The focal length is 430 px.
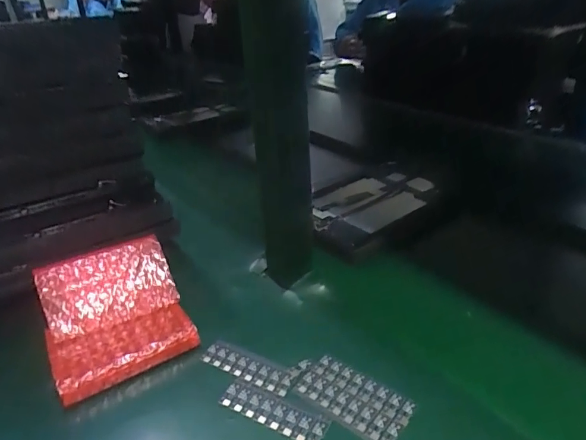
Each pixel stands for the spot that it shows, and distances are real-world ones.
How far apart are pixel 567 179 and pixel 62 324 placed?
891 millimetres

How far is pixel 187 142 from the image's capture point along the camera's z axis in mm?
1070

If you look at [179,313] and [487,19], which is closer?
[179,313]

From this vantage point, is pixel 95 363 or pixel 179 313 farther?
pixel 179 313

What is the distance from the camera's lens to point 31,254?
1.482 feet

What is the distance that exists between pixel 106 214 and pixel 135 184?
0.05m

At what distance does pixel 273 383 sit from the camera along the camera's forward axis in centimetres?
38.6

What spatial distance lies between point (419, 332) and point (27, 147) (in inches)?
17.49

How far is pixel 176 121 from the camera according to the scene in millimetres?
1173

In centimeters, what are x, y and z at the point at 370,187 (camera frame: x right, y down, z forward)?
(12.1, -5.1, 67.7)

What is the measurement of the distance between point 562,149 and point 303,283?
2.062 feet

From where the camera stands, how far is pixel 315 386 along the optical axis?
37.9 cm

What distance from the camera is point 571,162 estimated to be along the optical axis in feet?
2.72

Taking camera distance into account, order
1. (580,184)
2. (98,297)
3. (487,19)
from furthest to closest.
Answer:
(487,19) > (580,184) > (98,297)

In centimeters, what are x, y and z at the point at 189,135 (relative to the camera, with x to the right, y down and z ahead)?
(-25.6, -20.8, 107.2)

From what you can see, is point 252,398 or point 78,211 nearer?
point 252,398

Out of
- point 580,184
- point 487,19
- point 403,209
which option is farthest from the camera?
point 487,19

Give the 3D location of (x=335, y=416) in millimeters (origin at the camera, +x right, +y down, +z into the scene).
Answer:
(34, 159, 352)

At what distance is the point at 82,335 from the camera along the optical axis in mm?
417

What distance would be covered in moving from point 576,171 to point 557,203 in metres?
0.07

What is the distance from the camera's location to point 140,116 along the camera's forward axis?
112.2cm

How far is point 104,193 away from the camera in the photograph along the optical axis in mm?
479

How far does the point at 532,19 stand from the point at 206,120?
0.80 metres
